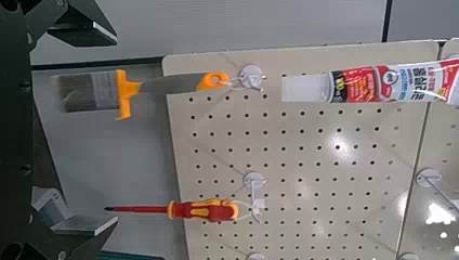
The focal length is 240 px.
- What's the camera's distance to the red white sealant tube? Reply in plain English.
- About 0.246 m from the camera.
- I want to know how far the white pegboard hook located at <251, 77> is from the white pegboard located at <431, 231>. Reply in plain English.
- It comes to 0.423 m.
